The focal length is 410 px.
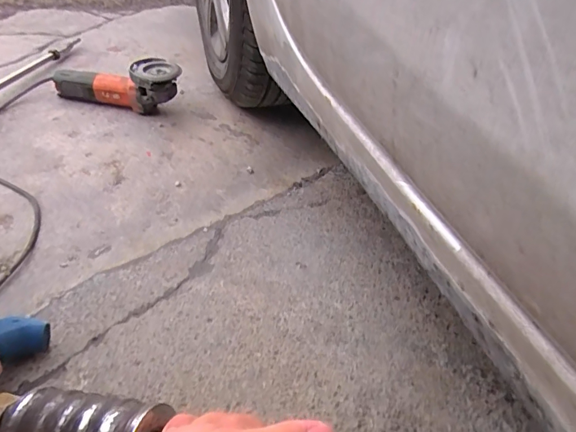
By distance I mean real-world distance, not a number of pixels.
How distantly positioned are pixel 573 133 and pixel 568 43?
2.7 cm

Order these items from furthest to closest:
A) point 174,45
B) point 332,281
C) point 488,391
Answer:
point 174,45, point 332,281, point 488,391

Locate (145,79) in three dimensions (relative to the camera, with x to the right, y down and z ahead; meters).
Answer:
(-0.281, -0.270, 0.813)

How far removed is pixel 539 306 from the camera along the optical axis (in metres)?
0.166

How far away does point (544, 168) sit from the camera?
13.0 cm

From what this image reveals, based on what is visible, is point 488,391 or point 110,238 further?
point 110,238

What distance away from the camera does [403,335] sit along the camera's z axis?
499mm

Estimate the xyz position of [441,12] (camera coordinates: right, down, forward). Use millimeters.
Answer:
(64, -85, 164)

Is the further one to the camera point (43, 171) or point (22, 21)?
point (22, 21)

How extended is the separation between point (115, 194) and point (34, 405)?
46.8 cm

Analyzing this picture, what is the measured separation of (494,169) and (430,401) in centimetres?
37.6

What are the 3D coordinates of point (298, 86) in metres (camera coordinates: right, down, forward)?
(0.012, -0.144, 0.447)

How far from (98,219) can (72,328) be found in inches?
8.10

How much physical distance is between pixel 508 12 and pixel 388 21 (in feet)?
0.266

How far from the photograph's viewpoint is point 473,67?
152 millimetres

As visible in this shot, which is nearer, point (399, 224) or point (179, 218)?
point (399, 224)

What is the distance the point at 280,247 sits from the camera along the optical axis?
60.8 centimetres

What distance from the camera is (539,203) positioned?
138 millimetres

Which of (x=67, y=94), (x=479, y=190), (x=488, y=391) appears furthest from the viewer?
(x=67, y=94)

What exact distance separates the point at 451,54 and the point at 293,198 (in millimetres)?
537

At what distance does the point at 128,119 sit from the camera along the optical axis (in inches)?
34.76

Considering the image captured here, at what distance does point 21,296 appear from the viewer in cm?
55.5

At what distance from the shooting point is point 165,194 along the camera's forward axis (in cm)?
71.7
